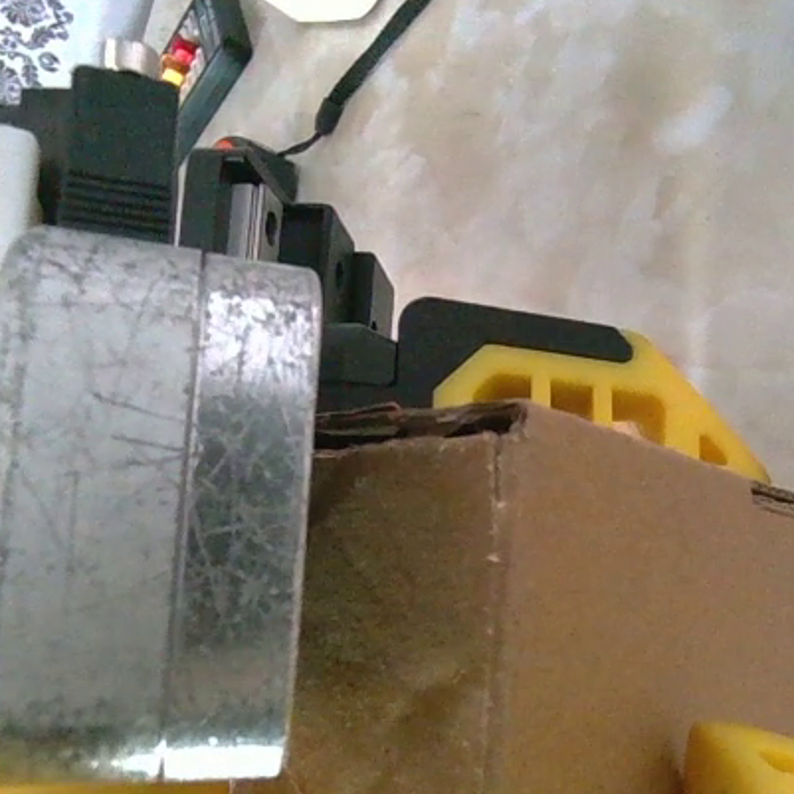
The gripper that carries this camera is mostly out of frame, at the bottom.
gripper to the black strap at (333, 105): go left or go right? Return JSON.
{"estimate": "left"}

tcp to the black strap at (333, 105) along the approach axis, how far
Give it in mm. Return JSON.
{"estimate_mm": 338}

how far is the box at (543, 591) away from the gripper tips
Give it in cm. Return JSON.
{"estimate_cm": 2.8}

